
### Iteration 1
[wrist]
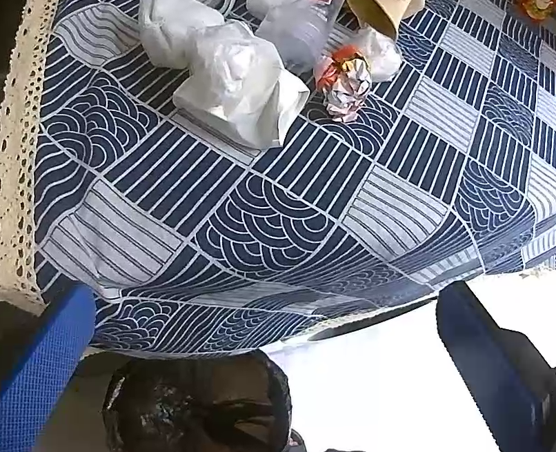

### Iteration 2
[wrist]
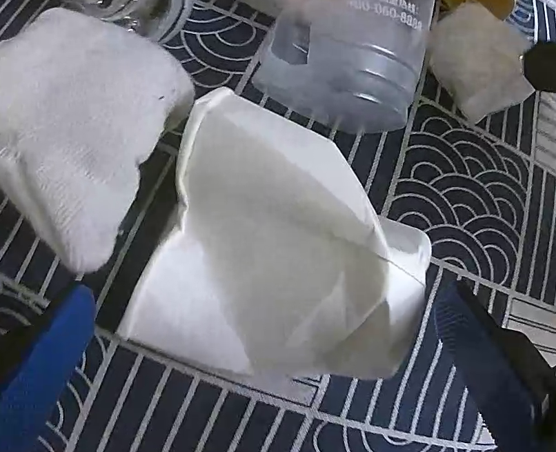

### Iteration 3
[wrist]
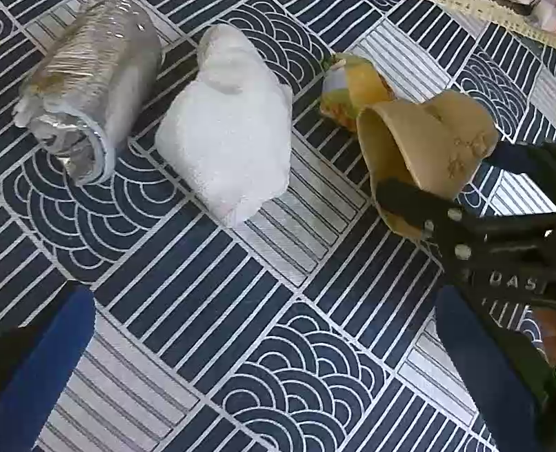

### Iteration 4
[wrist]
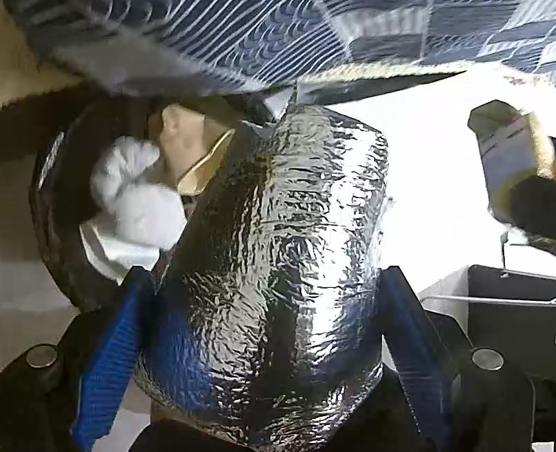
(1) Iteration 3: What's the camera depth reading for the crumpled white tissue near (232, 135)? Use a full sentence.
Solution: Relative to the camera, the crumpled white tissue near (232, 135) sits at a depth of 0.191 metres.
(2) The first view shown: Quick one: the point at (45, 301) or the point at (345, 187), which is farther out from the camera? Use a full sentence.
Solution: Comparing the point at (45, 301) and the point at (345, 187), the more distant object is the point at (345, 187).
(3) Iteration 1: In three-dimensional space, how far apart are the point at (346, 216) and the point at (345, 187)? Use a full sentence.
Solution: The straight-line distance between the point at (346, 216) and the point at (345, 187) is 0.028 metres.
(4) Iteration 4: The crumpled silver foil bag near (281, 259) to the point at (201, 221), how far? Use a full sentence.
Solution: From the crumpled silver foil bag near (281, 259) to the point at (201, 221) it is 0.022 metres.
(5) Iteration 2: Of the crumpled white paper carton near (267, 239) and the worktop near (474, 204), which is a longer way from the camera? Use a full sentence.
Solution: Of the crumpled white paper carton near (267, 239) and the worktop near (474, 204), the one with the larger depth is the worktop.
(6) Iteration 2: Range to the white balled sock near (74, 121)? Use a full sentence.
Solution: As far as I can tell, the white balled sock near (74, 121) is 0.103 metres from the camera.
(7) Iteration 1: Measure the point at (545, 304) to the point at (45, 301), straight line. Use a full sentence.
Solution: From the point at (545, 304) to the point at (45, 301) it is 1.532 metres.
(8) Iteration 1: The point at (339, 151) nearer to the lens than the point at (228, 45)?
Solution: No
